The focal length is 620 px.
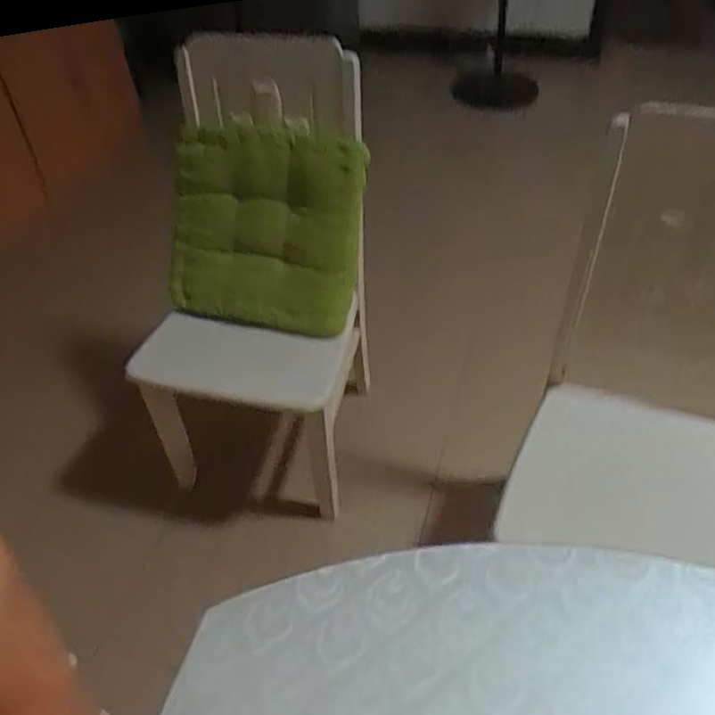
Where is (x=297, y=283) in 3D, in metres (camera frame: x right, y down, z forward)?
(-0.126, -0.156, 1.301)

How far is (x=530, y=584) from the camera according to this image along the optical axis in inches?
22.65

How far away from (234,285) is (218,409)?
0.27 metres

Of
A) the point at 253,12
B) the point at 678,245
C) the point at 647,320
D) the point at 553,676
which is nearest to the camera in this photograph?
the point at 553,676

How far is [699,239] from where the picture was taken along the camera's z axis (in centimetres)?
97.4

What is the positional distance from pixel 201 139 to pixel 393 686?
1.04 m

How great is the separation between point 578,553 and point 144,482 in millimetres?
1420

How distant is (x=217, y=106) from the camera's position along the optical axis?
1301 millimetres

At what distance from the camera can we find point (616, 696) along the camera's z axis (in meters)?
0.51

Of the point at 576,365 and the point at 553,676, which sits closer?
the point at 553,676

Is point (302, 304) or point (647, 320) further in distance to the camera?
point (302, 304)

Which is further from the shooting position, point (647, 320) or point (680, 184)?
point (647, 320)

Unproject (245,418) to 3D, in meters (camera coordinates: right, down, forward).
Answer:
(-0.243, 0.133, 1.346)

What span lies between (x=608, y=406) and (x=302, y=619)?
0.83 meters

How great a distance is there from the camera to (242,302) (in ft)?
4.45

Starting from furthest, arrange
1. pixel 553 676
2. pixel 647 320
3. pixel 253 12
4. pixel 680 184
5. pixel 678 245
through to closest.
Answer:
pixel 647 320, pixel 678 245, pixel 680 184, pixel 253 12, pixel 553 676

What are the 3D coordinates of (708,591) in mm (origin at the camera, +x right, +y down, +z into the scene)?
(316, 211, 558)

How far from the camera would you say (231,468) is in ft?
4.69

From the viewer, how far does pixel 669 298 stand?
3.559 ft

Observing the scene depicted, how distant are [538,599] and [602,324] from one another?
76.6 cm

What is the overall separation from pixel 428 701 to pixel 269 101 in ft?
3.41

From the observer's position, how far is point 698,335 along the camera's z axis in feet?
3.66

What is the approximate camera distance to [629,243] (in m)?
1.02
